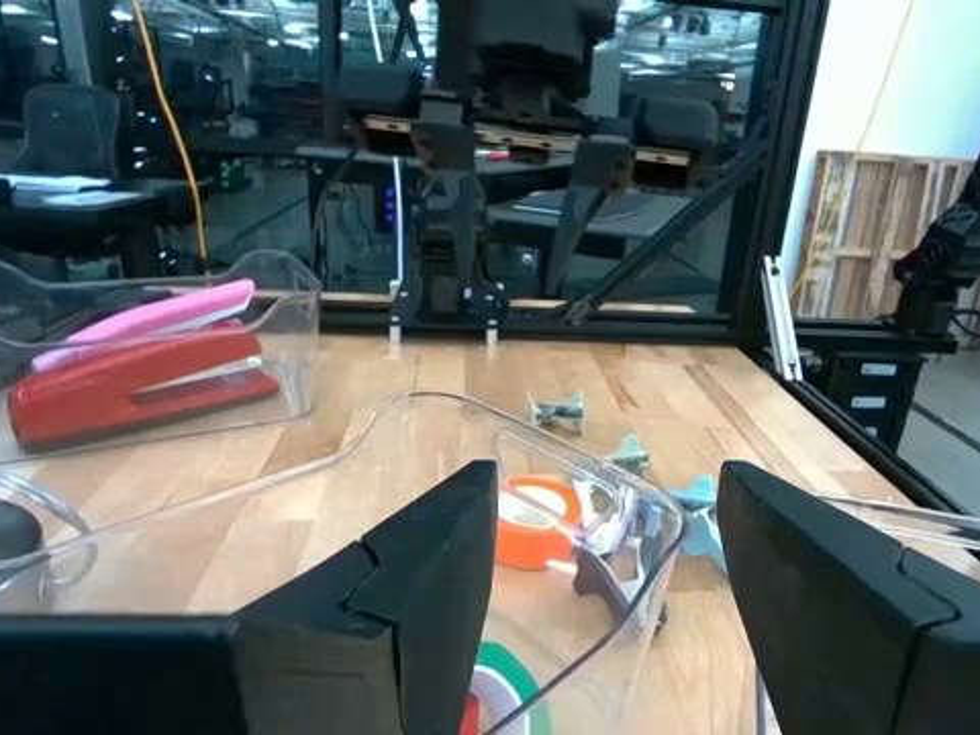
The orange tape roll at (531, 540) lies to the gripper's left.
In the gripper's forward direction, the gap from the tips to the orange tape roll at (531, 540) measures 23.1 centimetres.
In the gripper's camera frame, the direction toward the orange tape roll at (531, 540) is down.
